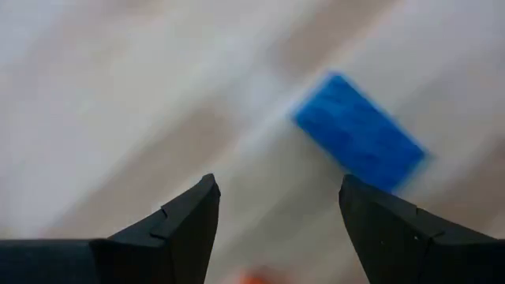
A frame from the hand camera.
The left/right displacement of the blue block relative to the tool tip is 3.5cm right.
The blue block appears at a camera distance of 12.0cm.
